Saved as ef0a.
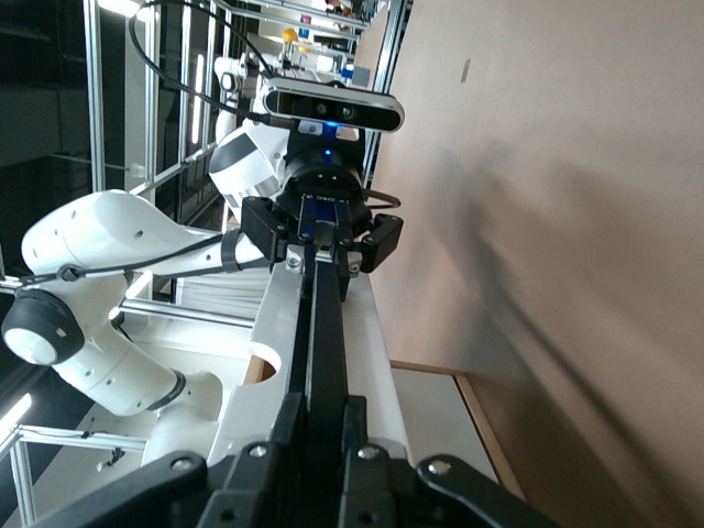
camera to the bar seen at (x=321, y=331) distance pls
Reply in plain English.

That's 181 millimetres.

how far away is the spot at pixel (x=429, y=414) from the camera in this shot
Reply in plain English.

Its depth is about 372 millimetres.

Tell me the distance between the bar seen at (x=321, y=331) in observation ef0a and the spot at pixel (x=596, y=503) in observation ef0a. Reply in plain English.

Best guess: 182 millimetres.

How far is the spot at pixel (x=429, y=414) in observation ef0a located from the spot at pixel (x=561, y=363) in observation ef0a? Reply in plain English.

138 millimetres

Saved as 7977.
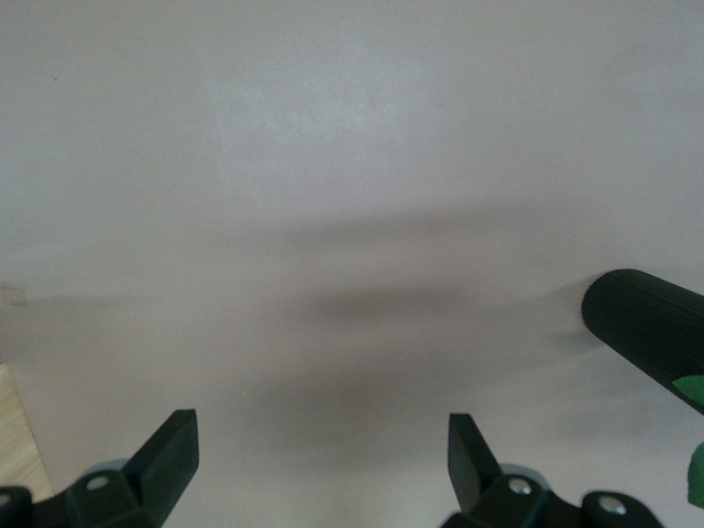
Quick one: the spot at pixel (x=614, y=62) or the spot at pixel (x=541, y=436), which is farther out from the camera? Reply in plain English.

I think the spot at pixel (x=541, y=436).

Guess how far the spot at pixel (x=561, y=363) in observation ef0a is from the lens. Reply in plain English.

Around 272 millimetres.

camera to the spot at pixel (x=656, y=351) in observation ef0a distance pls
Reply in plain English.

That's 200 millimetres.

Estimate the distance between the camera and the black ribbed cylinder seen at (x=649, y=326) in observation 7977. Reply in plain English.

Roughly 406 millimetres from the viewpoint.

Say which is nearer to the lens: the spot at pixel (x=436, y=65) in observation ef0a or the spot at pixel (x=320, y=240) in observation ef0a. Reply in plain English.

It's the spot at pixel (x=320, y=240) in observation ef0a.

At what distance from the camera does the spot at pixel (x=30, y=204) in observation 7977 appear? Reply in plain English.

479 millimetres.

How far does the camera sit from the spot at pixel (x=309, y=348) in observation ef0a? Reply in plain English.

Roughly 180 millimetres from the viewpoint.

